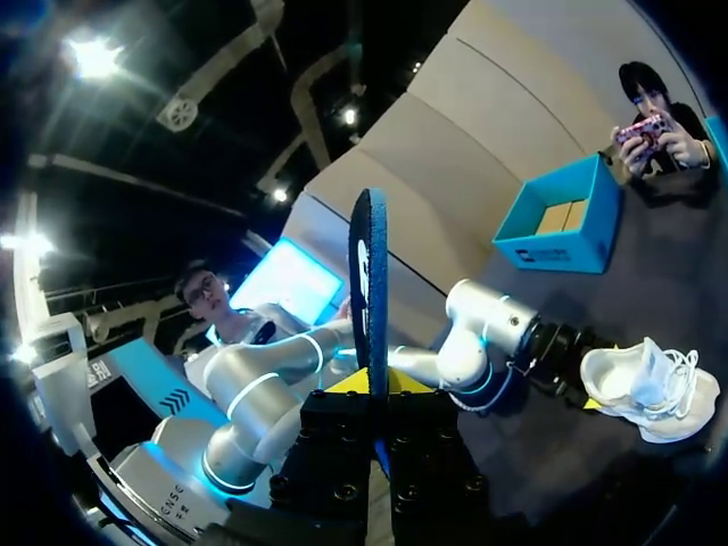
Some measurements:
Q1. How far off is point 218,108 from whoever took this picture?
A. 0.44 m
B. 2.37 m
C. 0.77 m
D. 1.35 m
A1. B

Q2. Camera-to-point 278,273 range?
A. 1.75 m
B. 3.25 m
C. 0.95 m
A2. A

Q3. What depth does the camera see point 378,138 at?
A. 0.88 m
B. 1.98 m
C. 0.59 m
D. 1.32 m
A3. B

Q4. point 420,303 or point 294,189 nearer to camera
A. point 294,189
B. point 420,303
A4. B

